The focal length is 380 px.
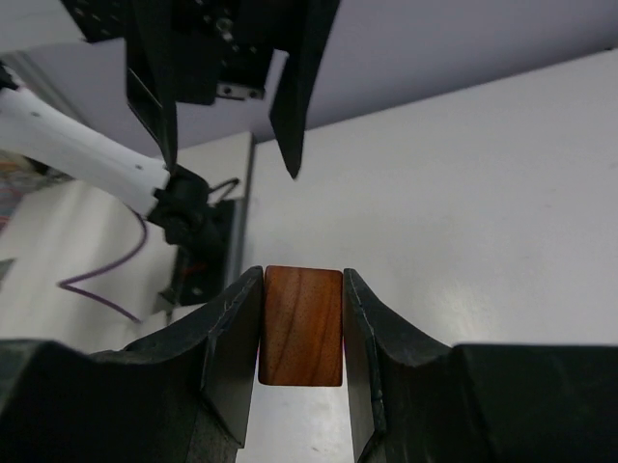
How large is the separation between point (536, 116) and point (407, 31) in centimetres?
25.9

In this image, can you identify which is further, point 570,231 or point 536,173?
point 536,173

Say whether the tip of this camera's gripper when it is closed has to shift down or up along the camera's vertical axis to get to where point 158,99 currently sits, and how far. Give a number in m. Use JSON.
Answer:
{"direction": "up", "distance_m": 0.099}

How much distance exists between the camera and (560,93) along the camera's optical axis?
2.000 ft

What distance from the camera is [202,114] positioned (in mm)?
767

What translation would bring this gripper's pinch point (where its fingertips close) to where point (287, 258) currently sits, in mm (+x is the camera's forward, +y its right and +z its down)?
(414, -38, 25)

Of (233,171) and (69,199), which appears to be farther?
(69,199)

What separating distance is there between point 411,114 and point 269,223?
32.7 centimetres

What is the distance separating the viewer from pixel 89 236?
29.18 inches

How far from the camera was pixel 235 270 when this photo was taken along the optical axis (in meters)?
0.574

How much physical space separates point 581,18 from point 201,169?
0.740m

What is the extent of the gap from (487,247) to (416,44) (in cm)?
40.5

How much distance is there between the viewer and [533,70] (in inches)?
26.19

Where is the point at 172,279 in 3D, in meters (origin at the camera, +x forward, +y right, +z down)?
(0.599, -0.228, 0.079)

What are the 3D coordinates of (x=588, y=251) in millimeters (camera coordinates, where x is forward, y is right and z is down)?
(435, 315, 25)

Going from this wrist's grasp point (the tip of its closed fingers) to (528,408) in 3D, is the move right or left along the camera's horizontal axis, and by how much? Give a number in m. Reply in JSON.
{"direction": "right", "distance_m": 0.022}

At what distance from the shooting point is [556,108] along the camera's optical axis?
23.28 inches

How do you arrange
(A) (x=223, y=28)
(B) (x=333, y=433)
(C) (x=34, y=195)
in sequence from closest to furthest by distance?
(A) (x=223, y=28), (B) (x=333, y=433), (C) (x=34, y=195)

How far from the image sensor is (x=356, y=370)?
9.1cm

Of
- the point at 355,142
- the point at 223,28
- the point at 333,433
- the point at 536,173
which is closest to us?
the point at 223,28

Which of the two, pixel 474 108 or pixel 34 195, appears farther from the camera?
pixel 34 195

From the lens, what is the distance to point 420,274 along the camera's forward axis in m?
0.482

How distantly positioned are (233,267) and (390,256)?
23.4 centimetres

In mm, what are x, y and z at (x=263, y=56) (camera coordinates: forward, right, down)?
(266, -38, -122)

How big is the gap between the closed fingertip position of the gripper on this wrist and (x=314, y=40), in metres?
0.165

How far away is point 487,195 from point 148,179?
17.81 inches

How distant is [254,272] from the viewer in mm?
137
